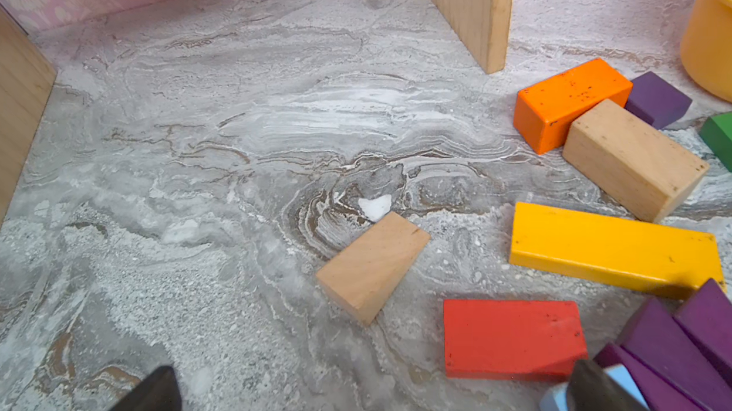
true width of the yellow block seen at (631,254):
0.031m
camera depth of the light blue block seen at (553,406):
0.151m
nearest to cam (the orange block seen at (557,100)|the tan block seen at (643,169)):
The tan block
